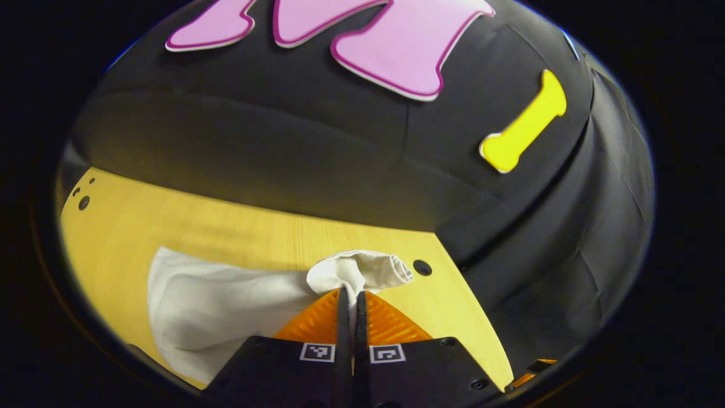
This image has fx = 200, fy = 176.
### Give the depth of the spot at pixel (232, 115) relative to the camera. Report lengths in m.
approximately 0.167 m

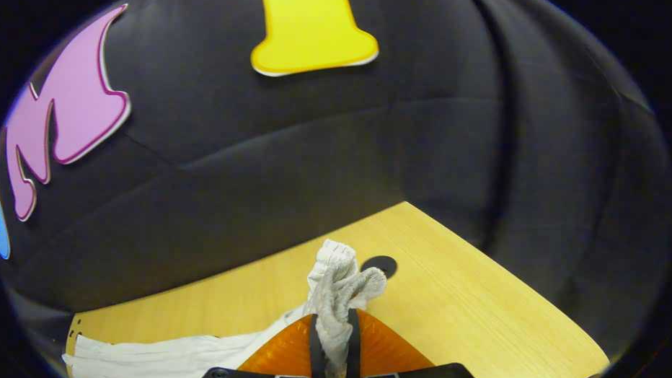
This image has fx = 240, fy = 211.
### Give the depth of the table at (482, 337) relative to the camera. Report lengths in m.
approximately 0.164 m

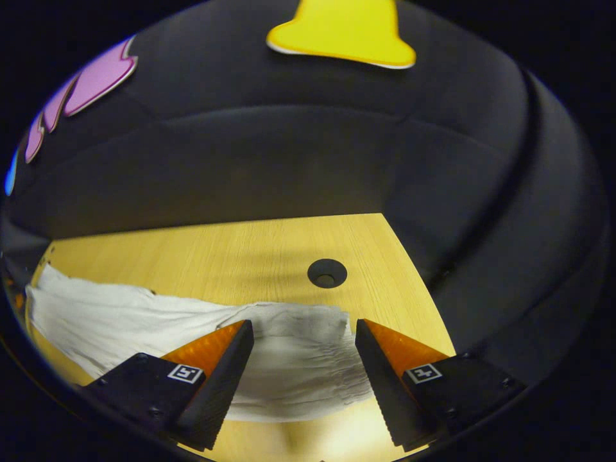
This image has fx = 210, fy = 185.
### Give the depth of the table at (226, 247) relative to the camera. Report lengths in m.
approximately 0.342 m

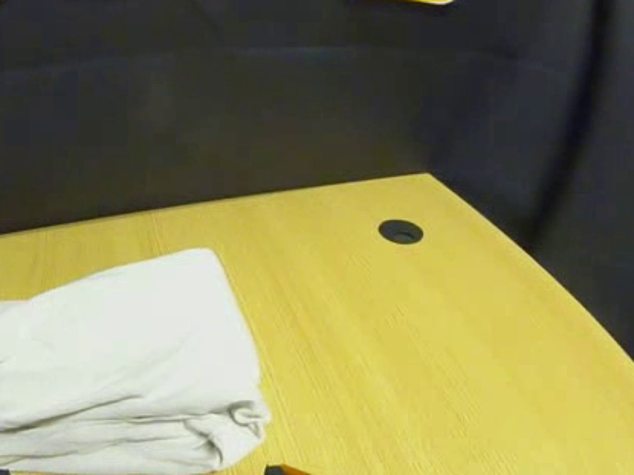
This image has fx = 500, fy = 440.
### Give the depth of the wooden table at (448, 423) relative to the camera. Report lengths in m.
approximately 0.384 m

